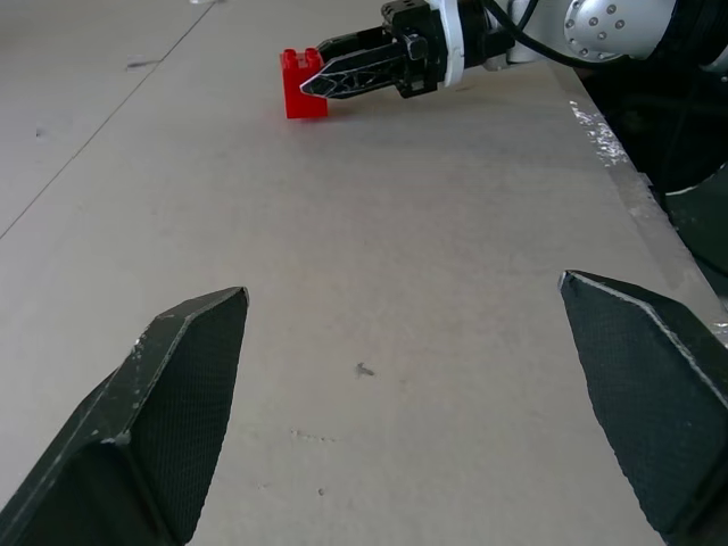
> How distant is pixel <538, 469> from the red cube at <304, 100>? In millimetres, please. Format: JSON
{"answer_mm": 282}
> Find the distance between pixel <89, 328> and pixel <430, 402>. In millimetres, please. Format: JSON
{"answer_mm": 162}
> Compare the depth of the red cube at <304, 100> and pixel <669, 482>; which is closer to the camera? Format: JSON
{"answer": "pixel <669, 482>"}
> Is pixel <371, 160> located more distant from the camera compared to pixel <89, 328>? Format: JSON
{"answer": true}
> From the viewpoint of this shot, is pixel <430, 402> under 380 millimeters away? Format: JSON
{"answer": true}
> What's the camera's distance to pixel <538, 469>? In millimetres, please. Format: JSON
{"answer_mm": 166}
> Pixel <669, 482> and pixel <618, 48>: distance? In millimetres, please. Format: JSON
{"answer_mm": 315}
